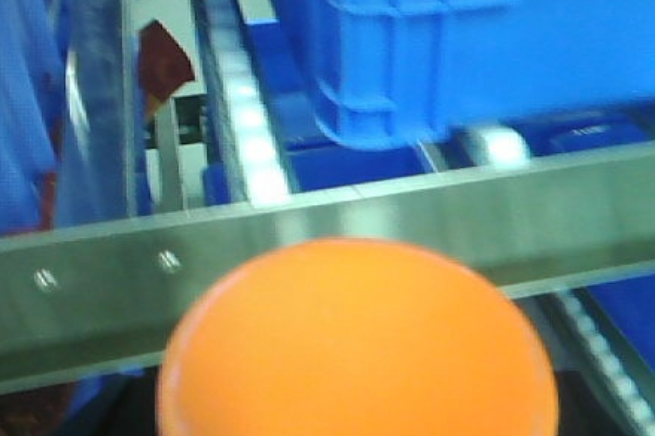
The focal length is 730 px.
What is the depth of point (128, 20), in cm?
53.3
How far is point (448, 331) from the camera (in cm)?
8.8
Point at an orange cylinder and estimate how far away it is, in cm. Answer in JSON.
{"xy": [356, 392], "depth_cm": 8.2}
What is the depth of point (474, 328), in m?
0.089
